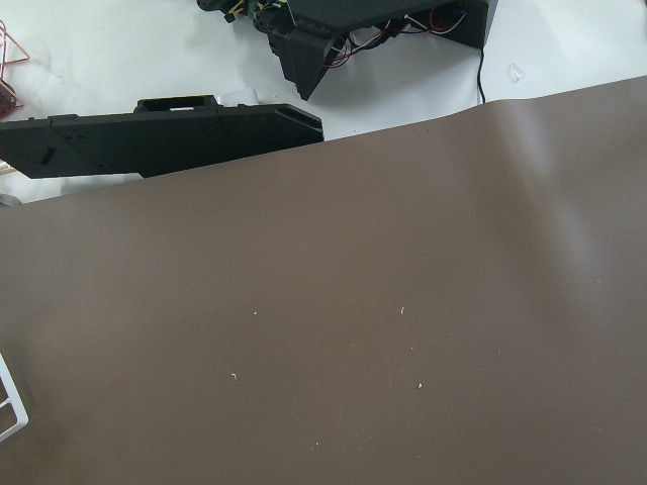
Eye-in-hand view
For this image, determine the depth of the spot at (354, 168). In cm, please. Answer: Somewhere near 51.6 cm.
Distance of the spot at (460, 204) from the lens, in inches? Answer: Roughly 19.4 in from the viewpoint.
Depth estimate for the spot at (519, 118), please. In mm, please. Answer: Its depth is about 516 mm.
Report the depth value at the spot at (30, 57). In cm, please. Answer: Approximately 74.0 cm.
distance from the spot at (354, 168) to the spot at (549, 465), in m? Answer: It's about 0.340 m.
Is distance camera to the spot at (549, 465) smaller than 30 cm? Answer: no
